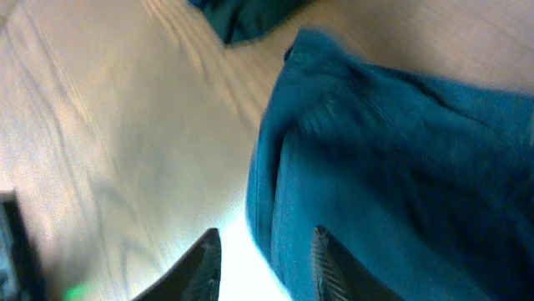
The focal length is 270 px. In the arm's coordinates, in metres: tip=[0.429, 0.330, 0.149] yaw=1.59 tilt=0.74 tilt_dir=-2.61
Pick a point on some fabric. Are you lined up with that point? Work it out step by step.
Fabric: at (394, 155)
Spot straight below the gripper: (337, 223)
Error right in the picture ≈ 0.048 m
Error up in the picture ≈ 0.054 m
Picture right, in the arm's axes = (cos(yaw), sin(yaw)) = (cos(1.59), sin(1.59)) = (-0.019, 1.000)
Picture up, in the arm's axes = (-sin(yaw), cos(yaw)) = (-1.000, -0.019)
Move = error right * picture right + error up * picture up = 0.048 * (-0.019, 1.000) + 0.054 * (-1.000, -0.019) = (-0.055, 0.047) m
Goal = tip + move = (0.429, 0.330) + (-0.055, 0.047) = (0.374, 0.377) m
Distance to move = sqrt((-0.055)^2 + 0.047^2) = 0.072 m
Lined up (within 0.02 m)? 0.072 >= 0.02, so no
